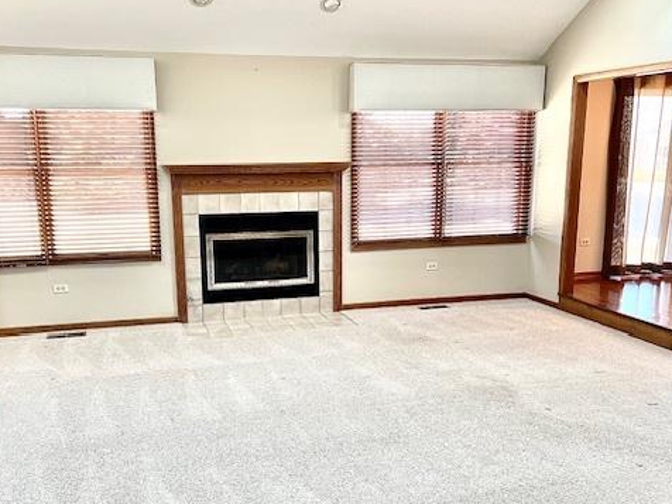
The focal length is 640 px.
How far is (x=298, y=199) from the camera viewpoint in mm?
6027

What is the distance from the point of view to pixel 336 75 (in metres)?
6.03

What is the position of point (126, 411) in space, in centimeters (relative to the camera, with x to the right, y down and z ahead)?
(-128, 97, 383)

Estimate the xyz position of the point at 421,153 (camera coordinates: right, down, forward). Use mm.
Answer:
(828, -960, 6379)

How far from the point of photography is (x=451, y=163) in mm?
6480

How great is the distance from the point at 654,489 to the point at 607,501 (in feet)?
0.94

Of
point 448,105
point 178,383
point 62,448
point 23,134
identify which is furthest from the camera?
point 448,105

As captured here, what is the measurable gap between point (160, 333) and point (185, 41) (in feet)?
8.27

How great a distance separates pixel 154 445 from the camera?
337 centimetres

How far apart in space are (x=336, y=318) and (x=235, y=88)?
2.29m

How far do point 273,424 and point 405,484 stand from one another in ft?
3.20

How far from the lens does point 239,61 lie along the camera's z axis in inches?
227

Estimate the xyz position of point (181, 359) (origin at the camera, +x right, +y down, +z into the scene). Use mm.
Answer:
(-1182, 820, 4847)

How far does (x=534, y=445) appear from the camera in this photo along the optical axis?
11.2 ft

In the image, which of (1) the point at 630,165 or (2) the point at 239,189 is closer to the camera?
(2) the point at 239,189

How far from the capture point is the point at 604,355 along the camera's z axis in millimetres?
4963

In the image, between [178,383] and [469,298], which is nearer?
[178,383]

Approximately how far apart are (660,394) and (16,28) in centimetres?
539

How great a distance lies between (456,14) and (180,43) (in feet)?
7.90

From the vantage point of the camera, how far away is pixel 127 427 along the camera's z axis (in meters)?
3.61

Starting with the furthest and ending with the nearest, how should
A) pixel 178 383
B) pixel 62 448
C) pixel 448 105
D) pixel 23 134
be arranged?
pixel 448 105 > pixel 23 134 > pixel 178 383 > pixel 62 448

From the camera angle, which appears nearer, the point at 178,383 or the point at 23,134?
the point at 178,383

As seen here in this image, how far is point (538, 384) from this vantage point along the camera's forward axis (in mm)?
4320
